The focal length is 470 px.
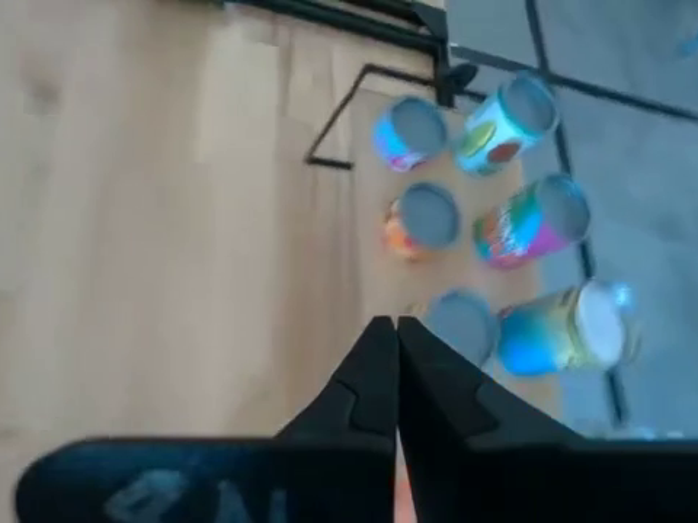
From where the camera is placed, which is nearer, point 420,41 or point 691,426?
point 420,41

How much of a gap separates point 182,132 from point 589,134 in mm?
2246

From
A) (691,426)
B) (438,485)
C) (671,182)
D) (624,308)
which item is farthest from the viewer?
(671,182)

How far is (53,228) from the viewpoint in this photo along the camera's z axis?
454 millimetres

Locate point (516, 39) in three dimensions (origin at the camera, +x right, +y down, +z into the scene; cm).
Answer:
(82.1, -108.7, 229.2)

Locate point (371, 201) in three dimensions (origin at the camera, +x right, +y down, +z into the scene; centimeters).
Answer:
(2.0, -5.5, 42.9)

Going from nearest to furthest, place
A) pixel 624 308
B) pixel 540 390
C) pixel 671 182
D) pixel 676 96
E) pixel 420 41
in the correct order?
pixel 624 308 < pixel 540 390 < pixel 420 41 < pixel 671 182 < pixel 676 96

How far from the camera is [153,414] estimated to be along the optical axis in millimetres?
441

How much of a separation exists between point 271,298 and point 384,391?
46.1 centimetres

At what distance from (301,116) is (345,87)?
0.088 meters

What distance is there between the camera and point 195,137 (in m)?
0.542

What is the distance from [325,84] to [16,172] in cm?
38.2

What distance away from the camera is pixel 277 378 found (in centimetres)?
49.6

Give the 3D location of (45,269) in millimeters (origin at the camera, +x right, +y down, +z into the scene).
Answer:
(-291, 8, 441)

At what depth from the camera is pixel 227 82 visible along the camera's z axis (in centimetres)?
58.1

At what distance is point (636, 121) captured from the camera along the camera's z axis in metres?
2.442

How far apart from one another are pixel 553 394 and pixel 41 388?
1.535 ft

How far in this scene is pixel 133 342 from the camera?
452 millimetres

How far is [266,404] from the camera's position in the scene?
48.4cm

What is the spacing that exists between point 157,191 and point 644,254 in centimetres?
224.4

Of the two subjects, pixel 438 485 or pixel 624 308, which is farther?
pixel 624 308

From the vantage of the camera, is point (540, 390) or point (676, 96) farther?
point (676, 96)

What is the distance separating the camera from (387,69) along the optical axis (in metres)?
0.644
